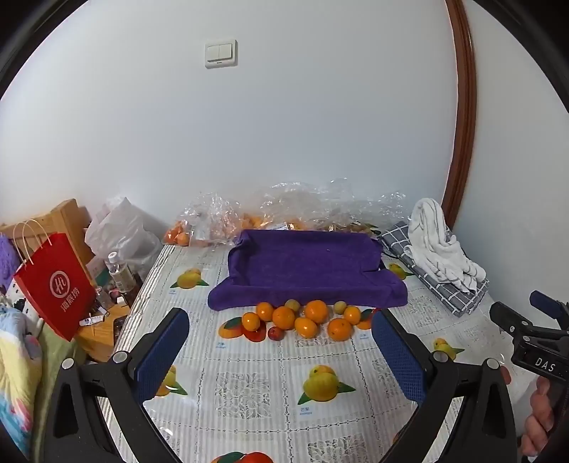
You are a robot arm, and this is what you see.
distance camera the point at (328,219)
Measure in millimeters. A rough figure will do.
Close to 579 millimeters.
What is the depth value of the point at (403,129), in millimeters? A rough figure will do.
526 millimeters.
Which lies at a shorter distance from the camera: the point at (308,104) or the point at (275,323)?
The point at (275,323) is nearer.
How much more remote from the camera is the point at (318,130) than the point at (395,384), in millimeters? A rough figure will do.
Roughly 283 millimeters farther from the camera.
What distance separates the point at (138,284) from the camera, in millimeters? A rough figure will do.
The point at (138,284) sits about 547 millimeters away.
